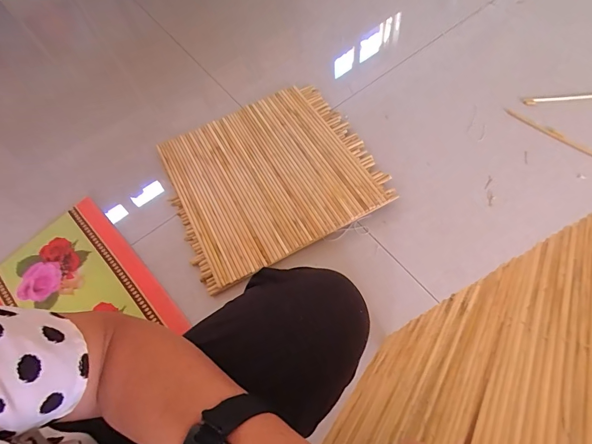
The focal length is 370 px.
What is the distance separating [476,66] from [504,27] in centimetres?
23.5

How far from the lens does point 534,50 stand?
1092mm

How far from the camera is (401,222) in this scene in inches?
33.35

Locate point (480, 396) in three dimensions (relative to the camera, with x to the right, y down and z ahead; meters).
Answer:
(0.165, 0.155, 0.328)

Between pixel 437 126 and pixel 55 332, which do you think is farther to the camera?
pixel 437 126

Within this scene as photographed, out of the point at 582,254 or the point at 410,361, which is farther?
the point at 410,361

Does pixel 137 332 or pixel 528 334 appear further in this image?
pixel 528 334

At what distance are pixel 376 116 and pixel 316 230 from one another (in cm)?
39.0

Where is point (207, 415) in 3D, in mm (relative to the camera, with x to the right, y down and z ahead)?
(-57, 124, 236)

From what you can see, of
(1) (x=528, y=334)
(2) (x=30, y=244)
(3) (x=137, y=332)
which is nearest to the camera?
(3) (x=137, y=332)

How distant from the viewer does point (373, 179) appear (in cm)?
86.6

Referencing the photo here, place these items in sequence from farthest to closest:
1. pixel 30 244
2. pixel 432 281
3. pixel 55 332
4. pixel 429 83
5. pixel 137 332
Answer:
pixel 429 83 > pixel 30 244 > pixel 432 281 > pixel 137 332 > pixel 55 332

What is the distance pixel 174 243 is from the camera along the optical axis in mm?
872

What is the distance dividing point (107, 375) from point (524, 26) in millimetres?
1422

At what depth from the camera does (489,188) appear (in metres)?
0.85

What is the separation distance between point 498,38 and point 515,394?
1.17 m

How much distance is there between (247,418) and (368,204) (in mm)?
636

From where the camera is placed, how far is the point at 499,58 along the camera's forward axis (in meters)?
1.08

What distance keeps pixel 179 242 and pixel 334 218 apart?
367 millimetres

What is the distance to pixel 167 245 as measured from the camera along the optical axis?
2.883 feet

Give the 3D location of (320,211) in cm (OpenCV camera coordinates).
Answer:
(5.6, -2.4, 84.6)

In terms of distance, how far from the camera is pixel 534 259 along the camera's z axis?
424mm

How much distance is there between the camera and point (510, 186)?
2.770 feet
